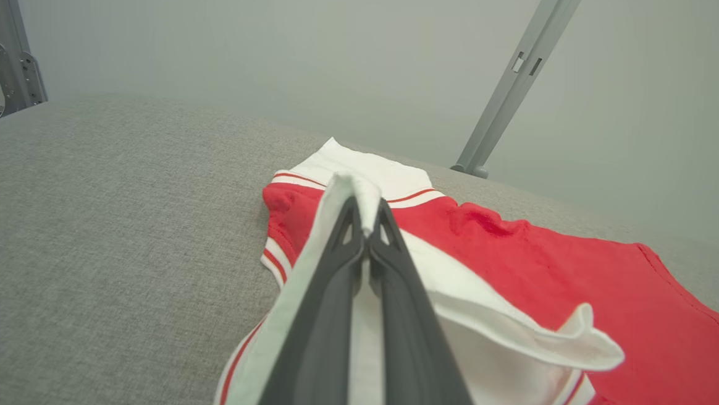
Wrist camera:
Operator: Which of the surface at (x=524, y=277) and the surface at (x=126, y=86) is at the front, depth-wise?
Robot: the surface at (x=524, y=277)
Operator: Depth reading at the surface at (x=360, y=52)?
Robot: about 57 cm
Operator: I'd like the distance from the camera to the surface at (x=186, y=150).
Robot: about 26 cm
